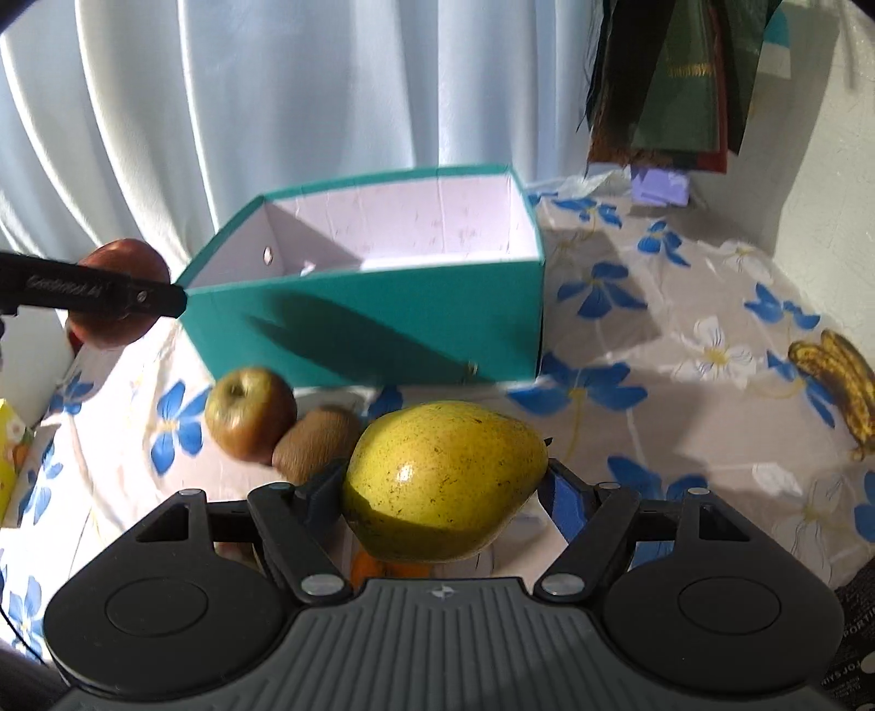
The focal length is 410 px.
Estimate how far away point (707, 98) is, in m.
0.243
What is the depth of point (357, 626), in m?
0.047
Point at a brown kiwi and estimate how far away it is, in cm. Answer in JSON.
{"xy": [329, 430], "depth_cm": 25.5}
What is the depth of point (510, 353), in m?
0.290
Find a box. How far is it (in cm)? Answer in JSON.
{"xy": [411, 277], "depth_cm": 24.6}
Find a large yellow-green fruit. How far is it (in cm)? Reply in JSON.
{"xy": [438, 477], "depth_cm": 10.2}
